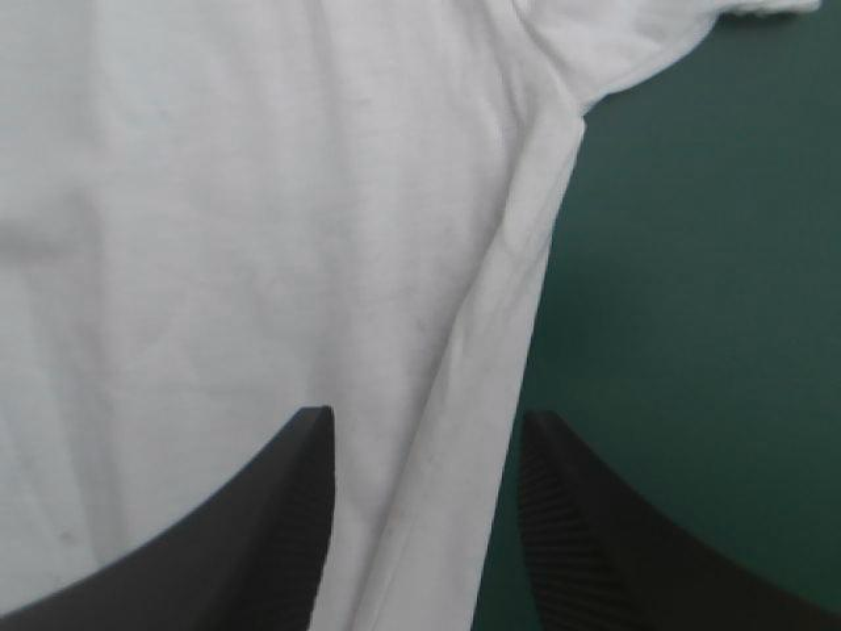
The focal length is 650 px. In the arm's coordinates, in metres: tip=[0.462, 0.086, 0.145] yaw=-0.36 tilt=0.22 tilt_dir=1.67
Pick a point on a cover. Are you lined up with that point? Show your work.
Cover: pixel (302, 263)
Where the gripper would land: (445, 362)
Offset right in the image ~ -0.041 m
Offset up in the image ~ 0.027 m
Image right, in the arm's axes = (cos(yaw), sin(yaw)) = (cos(-0.36), sin(-0.36)) = (0.936, -0.352)
Image up, in the arm's axes = (-sin(yaw), cos(yaw)) = (0.352, 0.936)
Move = offset right * image right + offset up * image up = -0.041 * (0.936, -0.352) + 0.027 * (0.352, 0.936) = (-0.029, 0.040) m
Target = tip + move = (0.462, 0.086) + (-0.029, 0.040) = (0.433, 0.126) m
Length of the move = sqrt((-0.029)**2 + 0.040**2) = 0.049 m
Lined up (within 0.02 m)? 0.049 >= 0.02, so no
